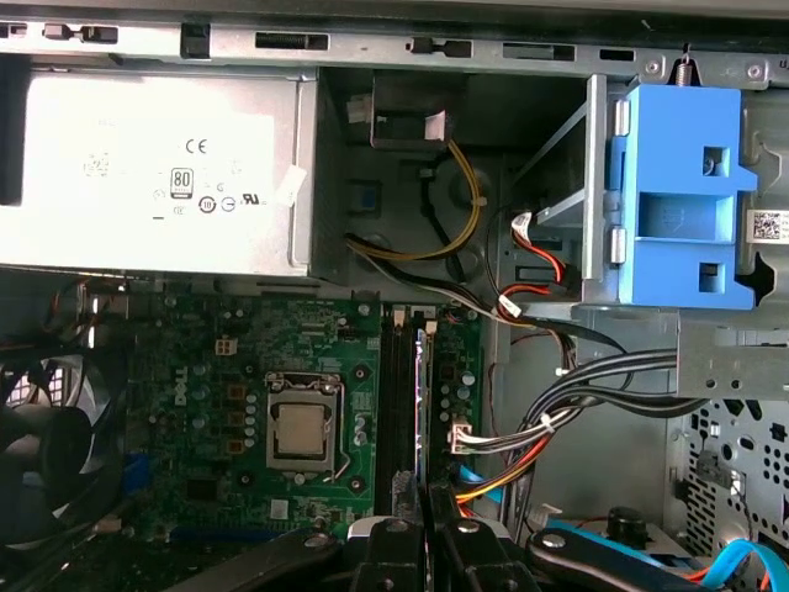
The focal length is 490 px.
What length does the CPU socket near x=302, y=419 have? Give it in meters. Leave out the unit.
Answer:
0.065
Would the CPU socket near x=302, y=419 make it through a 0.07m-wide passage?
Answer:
yes
